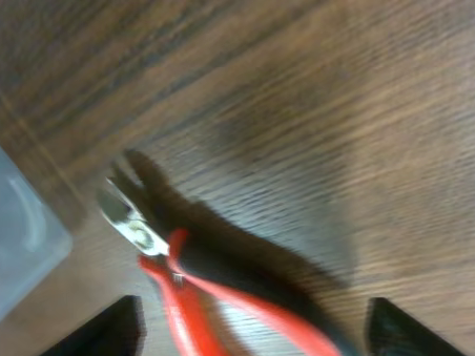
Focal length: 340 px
L/R of the red-handled pliers @ (186, 268) w.r.t. gripper = left
the red-handled pliers @ (186, 268) offset from the fingertips along pointing direction (cm) = 1.8
